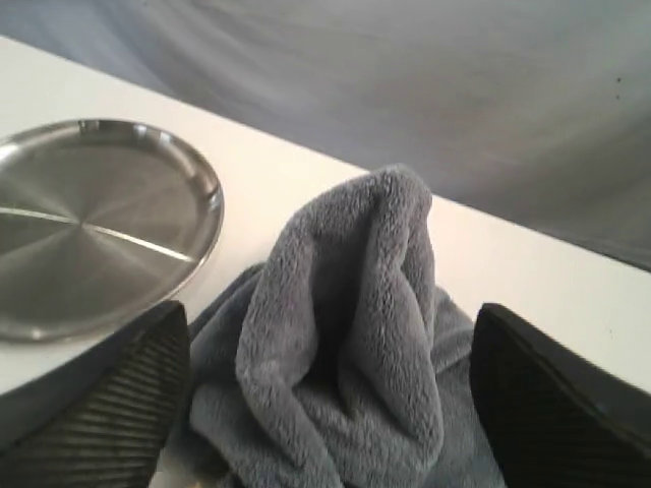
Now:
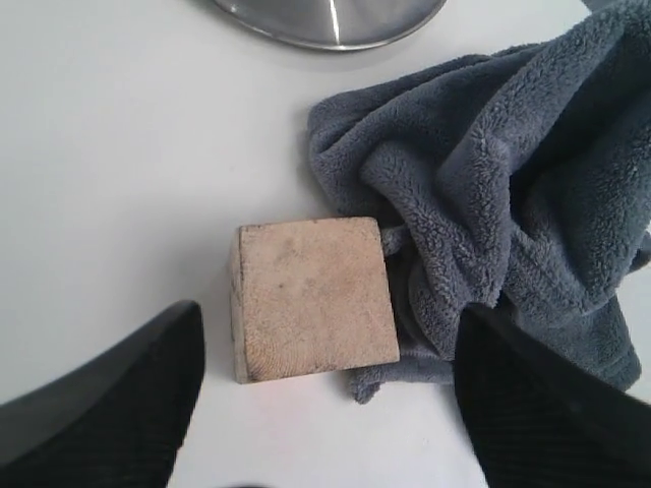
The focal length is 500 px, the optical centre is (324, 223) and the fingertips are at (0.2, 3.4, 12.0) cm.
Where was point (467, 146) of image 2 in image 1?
[240, 381]
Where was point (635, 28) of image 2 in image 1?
[316, 229]
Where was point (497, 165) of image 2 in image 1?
[269, 387]
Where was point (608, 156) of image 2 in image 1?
[362, 326]
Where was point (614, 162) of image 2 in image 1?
[367, 330]
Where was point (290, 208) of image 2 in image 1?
out of view
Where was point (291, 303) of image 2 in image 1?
out of view
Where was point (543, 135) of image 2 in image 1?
[310, 326]
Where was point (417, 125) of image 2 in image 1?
[216, 360]
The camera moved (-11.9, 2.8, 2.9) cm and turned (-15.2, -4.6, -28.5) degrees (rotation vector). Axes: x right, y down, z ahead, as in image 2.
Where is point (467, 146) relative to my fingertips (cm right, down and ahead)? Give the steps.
Match in image 1: (240, 381)
Lens distortion: small
Without the rotation = (240, 381) rotated by (15.2, 4.6, 28.5) degrees = (251, 201)
Shift in x = 251 - 467 = -216 px
Pixels from centre = 251 - 324 = -73 px
Depth = (focal length · move right - pixels from centre · move ahead) / shift = (500 · (-11.9) - (-73) · 2.9) / (-216) = (-5950 - (-211.7)) / (-216) = -5738.3 / (-216) = 26.6 cm
Right of the camera = (x - centre x) · depth / focal length = (467 - 324) · 26.6 / 500 = 7.6 cm
Down from the camera = (y - centre y) · depth / focal length = (146 - 223) · 26.6 / 500 = -4.1 cm
From the fingertips = (right, down, depth) - fingertips = (7.6, -4.1, 26.6) - (0.2, 3.4, 12.0) = (7.4, -7.5, 14.6) cm
Would closing now pinch that exact spot? no
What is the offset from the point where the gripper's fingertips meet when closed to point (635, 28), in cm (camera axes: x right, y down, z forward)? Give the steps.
Match in image 1: (316, 229)
Lens distortion: small
Without the rotation = (316, 229) rotated by (15.2, 4.6, 28.5) degrees = (386, 104)
Shift in x = 386 - 635 = -249 px
Pixels from centre = 386 - 324 = 62 px
Depth = (focal length · move right - pixels from centre · move ahead) / shift = (500 · (-11.9) - 62 · 2.9) / (-249) = (-5950 - 179.8) / (-249) = -6129.8 / (-249) = 24.6 cm
Right of the camera ≈ 15.1 cm
Down from the camera ≈ -9.5 cm
From the fingertips = (right, down, depth) - fingertips = (15.1, -9.5, 24.6) - (0.2, 3.4, 12.0) = (14.9, -12.9, 12.6) cm
Would closing now pinch that exact spot? no
